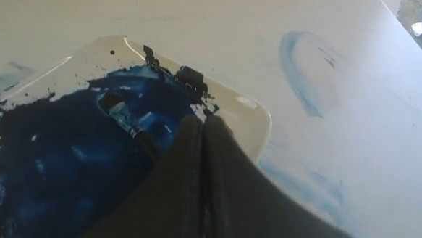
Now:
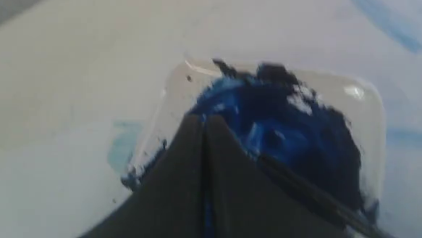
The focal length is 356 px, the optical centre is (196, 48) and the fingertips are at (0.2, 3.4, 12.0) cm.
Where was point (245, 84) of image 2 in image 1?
[160, 78]
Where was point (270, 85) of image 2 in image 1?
[181, 89]
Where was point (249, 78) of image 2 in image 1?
[166, 76]
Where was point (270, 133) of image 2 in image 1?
[159, 124]
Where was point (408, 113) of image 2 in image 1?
[287, 154]
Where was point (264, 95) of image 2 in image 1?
[171, 94]
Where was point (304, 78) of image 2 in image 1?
[214, 93]
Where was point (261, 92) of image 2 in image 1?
[170, 91]
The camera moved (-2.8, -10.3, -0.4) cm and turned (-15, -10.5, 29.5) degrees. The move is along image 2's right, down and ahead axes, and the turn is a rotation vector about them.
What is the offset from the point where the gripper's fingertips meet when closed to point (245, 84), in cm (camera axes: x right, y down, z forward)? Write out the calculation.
In image 1: (160, 78)
Lens distortion: small
Without the rotation = (160, 78) rotated by (15, 10.5, -29.5) degrees = (219, -15)
Parallax in y = -15 - 84 = -99 px
Pixels from centre = -15 - 48 = -63 px
Depth = (focal length · move down - pixels from centre · move ahead) / parallax = (356 · (-10.3) - (-63) · (-0.4)) / (-99) = (-3666.8 - 25.2) / (-99) = -3692 / (-99) = 37.3 cm
Right of the camera = (x - centre x) · depth / focal length = (245 - 196) · 37.3 / 356 = 5.1 cm
Down from the camera = (y - centre y) · depth / focal length = (84 - 48) · 37.3 / 356 = 3.8 cm
From the fingertips = (right, down, depth) - fingertips = (5.1, 3.8, 37.3) - (0.2, 3.4, 12.0) = (4.9, 0.4, 25.3) cm
Between the fingers? no
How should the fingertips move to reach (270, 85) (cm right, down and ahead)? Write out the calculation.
In image 1: (181, 89)
Lens distortion: small
Without the rotation = (181, 89) rotated by (15, 10.5, -29.5) degrees = (243, -16)
Parallax in y = -16 - 85 = -101 px
Pixels from centre = -16 - 48 = -64 px
Depth = (focal length · move down - pixels from centre · move ahead) / parallax = (356 · (-10.3) - (-64) · (-0.4)) / (-101) = (-3666.8 - 25.6) / (-101) = -3692.4 / (-101) = 36.6 cm
Right of the camera = (x - centre x) · depth / focal length = (270 - 196) · 36.6 / 356 = 7.6 cm
Down from the camera = (y - centre y) · depth / focal length = (85 - 48) · 36.6 / 356 = 3.8 cm
From the fingertips = (right, down, depth) - fingertips = (7.6, 3.8, 36.6) - (0.2, 3.4, 12.0) = (7.4, 0.4, 24.6) cm
Between the fingers? no
